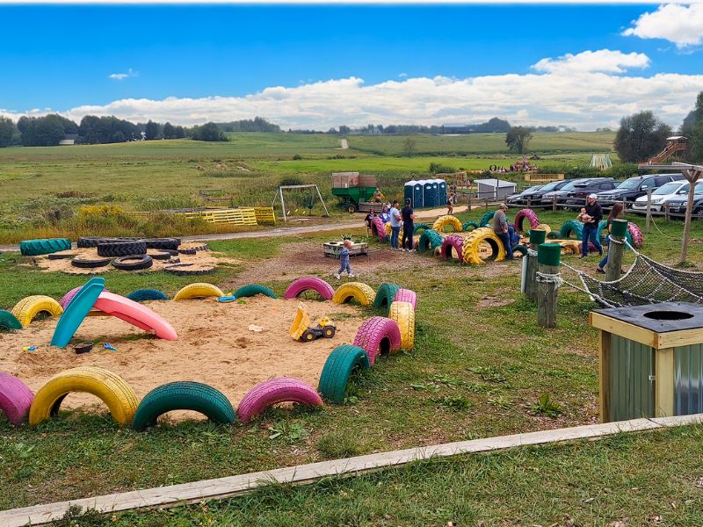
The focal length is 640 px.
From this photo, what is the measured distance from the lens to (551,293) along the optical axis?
9508 mm

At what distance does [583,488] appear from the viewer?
4.11 meters

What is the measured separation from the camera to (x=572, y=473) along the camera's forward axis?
4.27 m

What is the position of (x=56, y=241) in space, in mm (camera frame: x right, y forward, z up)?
(-9210, 19969, 700)

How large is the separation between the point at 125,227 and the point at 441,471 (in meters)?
22.9

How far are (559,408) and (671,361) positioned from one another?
1.51 m

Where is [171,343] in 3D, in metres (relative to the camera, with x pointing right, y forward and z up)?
(-2.52, 8.97, -1.13)

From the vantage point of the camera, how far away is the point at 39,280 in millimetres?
15281

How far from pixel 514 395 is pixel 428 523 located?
330cm

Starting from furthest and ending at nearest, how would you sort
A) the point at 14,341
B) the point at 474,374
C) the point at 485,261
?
1. the point at 485,261
2. the point at 14,341
3. the point at 474,374

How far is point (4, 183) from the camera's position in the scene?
2173 inches

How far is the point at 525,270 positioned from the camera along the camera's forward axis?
11.6m

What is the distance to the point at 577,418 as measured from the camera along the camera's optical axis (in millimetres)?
6211

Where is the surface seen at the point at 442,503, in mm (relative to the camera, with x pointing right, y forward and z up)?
(565, 3971, -1493)

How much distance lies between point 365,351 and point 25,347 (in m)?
4.83

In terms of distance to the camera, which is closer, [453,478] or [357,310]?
[453,478]

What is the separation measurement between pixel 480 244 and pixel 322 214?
1795 cm

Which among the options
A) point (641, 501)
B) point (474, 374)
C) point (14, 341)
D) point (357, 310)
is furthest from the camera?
point (357, 310)

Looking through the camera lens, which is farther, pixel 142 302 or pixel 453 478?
pixel 142 302

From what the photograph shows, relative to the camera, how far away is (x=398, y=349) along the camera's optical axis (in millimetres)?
8422

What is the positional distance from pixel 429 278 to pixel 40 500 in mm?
10990

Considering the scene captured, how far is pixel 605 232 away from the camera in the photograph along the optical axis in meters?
20.1

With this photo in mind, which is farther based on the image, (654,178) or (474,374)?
(654,178)
